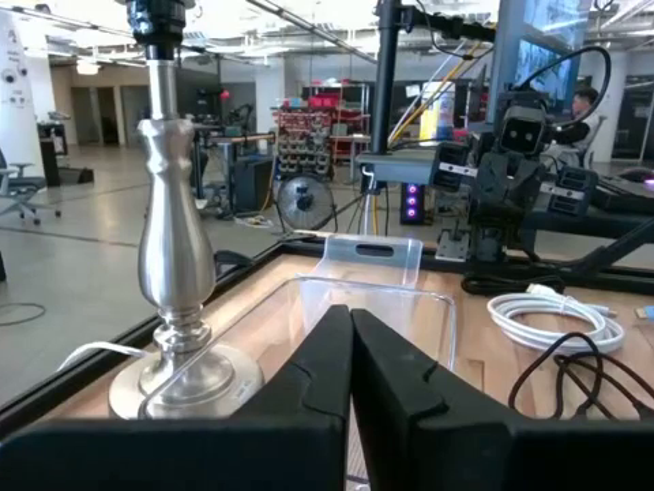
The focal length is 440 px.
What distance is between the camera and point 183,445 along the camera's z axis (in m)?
0.04

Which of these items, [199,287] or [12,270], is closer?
[199,287]

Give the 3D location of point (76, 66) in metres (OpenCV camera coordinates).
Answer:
(-3.023, -2.165, 5.189)

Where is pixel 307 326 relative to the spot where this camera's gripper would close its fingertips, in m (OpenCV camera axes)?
(-0.026, 0.063, 0.344)

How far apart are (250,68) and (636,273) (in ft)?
15.77

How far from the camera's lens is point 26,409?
33.9cm

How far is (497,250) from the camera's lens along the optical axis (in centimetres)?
61.4

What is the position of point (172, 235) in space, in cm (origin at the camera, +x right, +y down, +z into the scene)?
(-11.2, -0.7, 31.5)

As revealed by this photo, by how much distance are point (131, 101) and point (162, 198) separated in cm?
573.8

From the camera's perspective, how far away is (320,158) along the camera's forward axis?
153.99 inches

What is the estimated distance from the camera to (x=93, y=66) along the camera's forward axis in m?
5.09

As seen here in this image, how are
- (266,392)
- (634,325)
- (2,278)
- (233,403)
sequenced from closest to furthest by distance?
(266,392) → (233,403) → (634,325) → (2,278)

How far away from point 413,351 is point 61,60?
21.315ft

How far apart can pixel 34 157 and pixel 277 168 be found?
8.985 feet

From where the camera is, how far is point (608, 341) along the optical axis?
15.85 inches

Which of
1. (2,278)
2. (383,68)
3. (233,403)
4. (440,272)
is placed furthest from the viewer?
(2,278)

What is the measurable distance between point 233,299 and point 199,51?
4.72 meters

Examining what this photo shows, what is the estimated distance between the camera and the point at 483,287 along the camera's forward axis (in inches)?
21.09

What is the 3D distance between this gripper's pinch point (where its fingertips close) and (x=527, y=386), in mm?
305

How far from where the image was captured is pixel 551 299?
0.48 meters

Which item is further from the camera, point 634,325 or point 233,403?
point 634,325

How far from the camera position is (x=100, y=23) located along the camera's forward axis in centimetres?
491.3

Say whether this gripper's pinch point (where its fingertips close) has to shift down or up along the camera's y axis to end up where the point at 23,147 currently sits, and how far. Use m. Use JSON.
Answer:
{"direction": "up", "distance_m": 1.045}

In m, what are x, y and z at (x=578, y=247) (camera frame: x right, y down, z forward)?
(0.373, 0.003, 0.669)

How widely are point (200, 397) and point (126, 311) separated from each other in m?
2.48

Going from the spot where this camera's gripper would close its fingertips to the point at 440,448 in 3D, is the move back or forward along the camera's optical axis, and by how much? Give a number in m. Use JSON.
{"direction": "back", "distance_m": 0.059}

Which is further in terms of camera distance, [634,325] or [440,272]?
[440,272]
